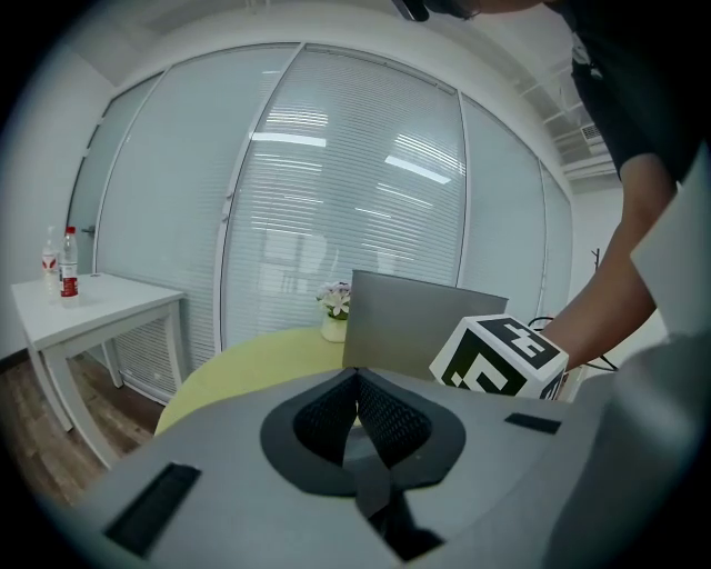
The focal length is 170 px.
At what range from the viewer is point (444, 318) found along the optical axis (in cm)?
27.7

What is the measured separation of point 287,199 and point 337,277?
37.9 centimetres

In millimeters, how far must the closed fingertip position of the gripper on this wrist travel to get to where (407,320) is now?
200

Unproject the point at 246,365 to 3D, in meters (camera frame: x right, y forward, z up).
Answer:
(-0.243, 0.311, -0.173)

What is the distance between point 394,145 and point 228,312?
1073 mm

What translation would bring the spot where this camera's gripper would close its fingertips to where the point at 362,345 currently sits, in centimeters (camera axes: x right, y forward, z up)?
(0.4, 21.6, -6.5)

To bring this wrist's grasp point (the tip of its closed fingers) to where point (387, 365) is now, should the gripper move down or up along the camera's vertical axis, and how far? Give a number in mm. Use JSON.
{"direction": "down", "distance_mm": 104}

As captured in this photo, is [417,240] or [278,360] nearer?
[278,360]

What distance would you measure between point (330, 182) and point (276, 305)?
0.554 meters

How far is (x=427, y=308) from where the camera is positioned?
0.919ft

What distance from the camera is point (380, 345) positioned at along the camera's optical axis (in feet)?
1.028

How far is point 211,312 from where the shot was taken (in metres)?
0.586

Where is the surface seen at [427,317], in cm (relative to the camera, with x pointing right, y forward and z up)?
(12.5, 28.3, -5.5)

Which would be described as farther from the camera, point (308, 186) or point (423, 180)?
point (423, 180)

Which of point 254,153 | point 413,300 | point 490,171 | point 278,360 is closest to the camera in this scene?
point 413,300

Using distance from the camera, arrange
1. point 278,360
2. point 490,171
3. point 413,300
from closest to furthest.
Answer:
point 413,300 < point 278,360 < point 490,171

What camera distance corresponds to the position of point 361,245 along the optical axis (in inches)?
27.07

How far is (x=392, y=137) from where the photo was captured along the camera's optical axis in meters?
0.647

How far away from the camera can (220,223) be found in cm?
53.8

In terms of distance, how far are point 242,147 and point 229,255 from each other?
0.469 metres

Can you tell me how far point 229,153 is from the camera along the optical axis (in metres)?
0.509

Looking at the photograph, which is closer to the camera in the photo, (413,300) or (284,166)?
(413,300)

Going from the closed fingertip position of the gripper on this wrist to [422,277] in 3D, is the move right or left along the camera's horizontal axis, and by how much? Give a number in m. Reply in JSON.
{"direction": "right", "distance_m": 0.301}

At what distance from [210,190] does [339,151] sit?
0.577 metres

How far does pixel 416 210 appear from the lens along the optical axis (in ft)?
2.334

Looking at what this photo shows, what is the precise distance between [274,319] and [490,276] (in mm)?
977

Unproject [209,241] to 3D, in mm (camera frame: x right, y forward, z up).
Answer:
(-601, 547, 182)
